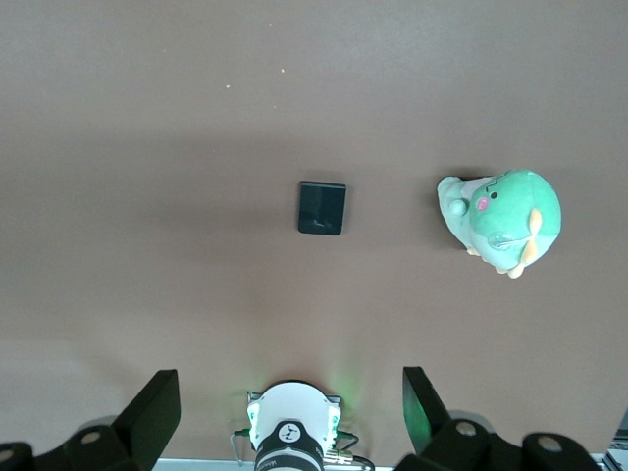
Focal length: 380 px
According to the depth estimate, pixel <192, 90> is 21.8 inches from the camera.
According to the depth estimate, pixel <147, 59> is 21.2 inches from the camera.
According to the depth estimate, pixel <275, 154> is 23.0 inches from the camera.
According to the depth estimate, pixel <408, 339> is 27.8 inches from the camera.
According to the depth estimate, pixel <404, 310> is 26.9 inches from the camera.
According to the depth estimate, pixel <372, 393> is 29.9 inches from the camera.
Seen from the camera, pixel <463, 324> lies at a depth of 27.1 inches.
